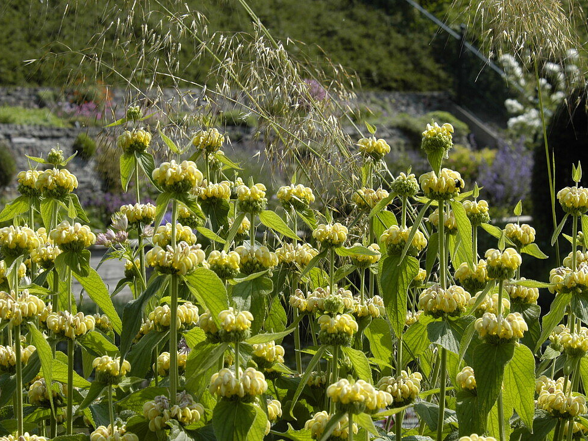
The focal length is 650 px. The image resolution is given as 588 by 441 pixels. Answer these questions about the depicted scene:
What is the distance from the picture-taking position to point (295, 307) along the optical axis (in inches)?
49.3

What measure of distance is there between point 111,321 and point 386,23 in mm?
14079

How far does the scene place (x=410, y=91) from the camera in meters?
12.8

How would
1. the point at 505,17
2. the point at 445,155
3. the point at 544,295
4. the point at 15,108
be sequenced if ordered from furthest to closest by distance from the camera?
the point at 15,108
the point at 544,295
the point at 505,17
the point at 445,155

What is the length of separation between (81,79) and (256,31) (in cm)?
54

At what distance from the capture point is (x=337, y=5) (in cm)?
1457

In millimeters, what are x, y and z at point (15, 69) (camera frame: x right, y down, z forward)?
(-4743, -2583, 11261)

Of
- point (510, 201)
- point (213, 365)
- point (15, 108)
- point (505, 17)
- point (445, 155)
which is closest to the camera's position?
point (213, 365)

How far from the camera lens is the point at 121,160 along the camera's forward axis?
1364mm

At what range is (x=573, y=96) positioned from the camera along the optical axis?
343 cm

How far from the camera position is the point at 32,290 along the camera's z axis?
3.30ft

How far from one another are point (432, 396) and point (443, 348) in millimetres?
580

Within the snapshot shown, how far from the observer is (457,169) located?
947cm

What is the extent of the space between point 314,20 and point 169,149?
42.3 ft

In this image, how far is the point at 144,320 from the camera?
4.10 ft

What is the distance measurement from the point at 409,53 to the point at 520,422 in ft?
44.1

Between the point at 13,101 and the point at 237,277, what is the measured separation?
36.1ft

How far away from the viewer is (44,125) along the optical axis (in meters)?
10.1

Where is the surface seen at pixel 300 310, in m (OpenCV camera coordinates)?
(0.01, 0.17, 1.24)

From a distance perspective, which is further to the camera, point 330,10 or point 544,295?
point 330,10

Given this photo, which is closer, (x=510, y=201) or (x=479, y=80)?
(x=510, y=201)

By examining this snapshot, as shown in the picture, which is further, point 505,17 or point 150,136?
point 505,17

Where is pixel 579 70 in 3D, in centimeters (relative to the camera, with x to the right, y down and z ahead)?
(92, -48, 208)
